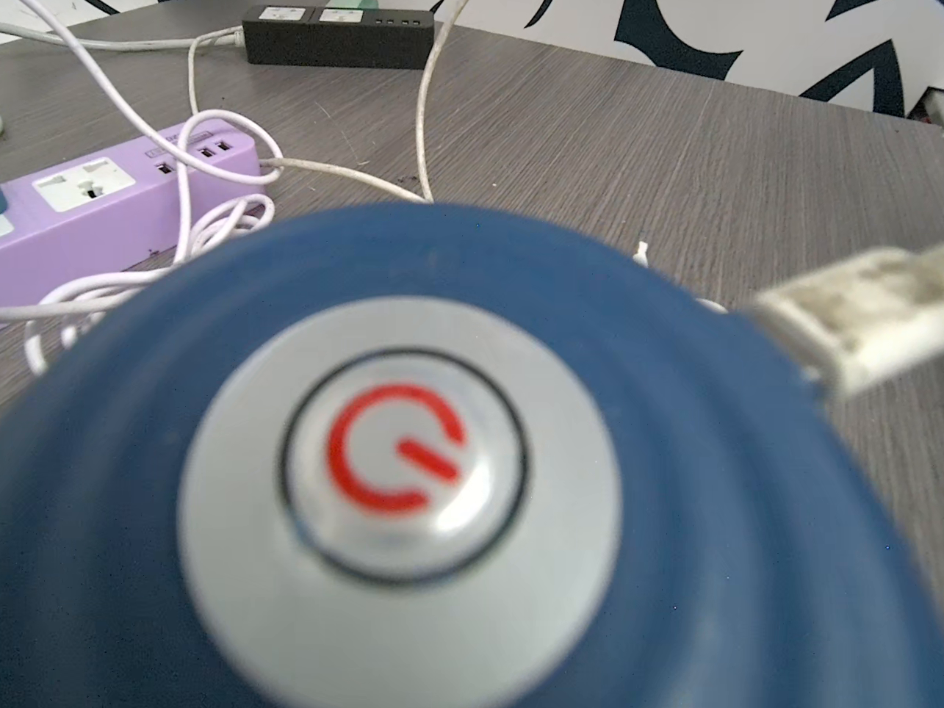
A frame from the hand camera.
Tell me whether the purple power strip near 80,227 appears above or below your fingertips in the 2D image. Above.
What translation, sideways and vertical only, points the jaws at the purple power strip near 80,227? Left: 0.135m, up: 0.026m.
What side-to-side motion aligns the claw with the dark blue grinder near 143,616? Left: 0.036m.
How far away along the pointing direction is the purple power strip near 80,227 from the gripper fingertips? 0.137m.
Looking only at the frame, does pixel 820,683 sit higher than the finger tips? No.
